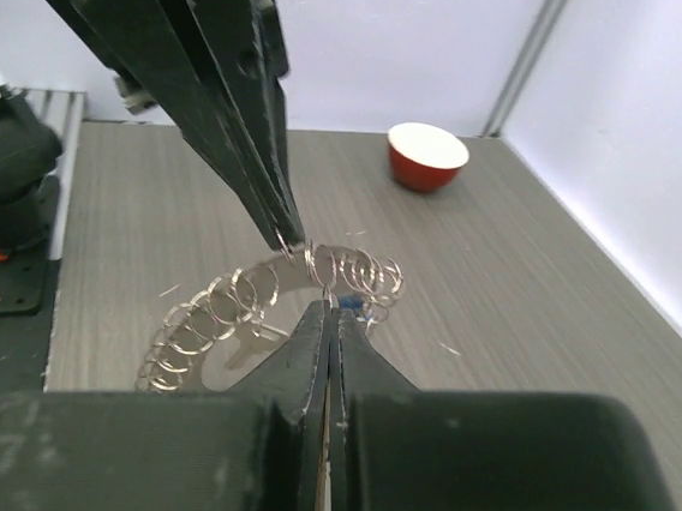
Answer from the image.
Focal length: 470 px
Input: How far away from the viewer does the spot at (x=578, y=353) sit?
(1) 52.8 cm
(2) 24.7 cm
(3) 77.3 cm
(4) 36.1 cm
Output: (1)
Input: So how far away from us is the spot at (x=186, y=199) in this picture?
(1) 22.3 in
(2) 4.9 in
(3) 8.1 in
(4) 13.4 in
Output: (1)
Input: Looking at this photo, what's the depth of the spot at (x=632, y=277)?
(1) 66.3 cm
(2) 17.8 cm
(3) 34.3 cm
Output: (1)
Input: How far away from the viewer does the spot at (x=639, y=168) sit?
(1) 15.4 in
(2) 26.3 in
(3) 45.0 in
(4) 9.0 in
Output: (2)
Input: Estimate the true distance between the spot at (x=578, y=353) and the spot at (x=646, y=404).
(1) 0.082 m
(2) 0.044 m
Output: (1)
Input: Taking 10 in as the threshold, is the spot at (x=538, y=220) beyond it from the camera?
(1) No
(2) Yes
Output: (2)
